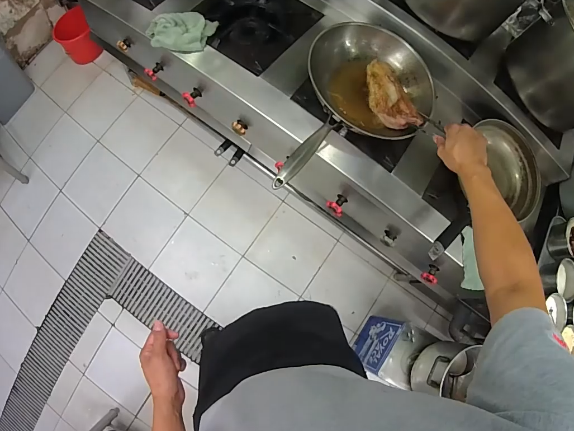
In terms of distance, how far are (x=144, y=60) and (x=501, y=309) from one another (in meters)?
1.13

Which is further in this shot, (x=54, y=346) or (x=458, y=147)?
(x=54, y=346)

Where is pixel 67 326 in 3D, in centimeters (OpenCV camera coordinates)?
(-103.2, 50.5, 130.1)

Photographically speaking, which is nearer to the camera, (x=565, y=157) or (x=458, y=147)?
(x=458, y=147)

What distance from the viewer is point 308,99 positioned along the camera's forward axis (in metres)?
0.80

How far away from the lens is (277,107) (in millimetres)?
822

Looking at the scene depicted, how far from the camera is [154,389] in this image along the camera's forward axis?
452mm

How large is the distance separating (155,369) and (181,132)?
125.5cm

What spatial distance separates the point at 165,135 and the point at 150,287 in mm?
690

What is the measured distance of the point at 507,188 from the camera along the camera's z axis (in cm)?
82.0

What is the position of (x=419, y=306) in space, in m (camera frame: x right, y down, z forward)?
(0.642, 0.449, 1.555)

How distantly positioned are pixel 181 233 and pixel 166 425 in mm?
1100

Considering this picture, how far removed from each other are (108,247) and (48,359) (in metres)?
0.65

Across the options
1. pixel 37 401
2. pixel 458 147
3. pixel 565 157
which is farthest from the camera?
pixel 37 401

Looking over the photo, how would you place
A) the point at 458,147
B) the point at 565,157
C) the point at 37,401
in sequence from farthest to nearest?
the point at 37,401 > the point at 565,157 > the point at 458,147

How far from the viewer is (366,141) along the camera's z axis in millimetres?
803

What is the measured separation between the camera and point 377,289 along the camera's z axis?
1.52 metres

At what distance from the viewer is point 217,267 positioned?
57.63 inches

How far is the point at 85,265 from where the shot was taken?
1.37 meters

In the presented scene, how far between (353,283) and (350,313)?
0.14 meters

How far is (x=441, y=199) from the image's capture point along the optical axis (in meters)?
0.80

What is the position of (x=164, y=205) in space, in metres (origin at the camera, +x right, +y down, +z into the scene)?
(-0.547, -0.047, 1.466)
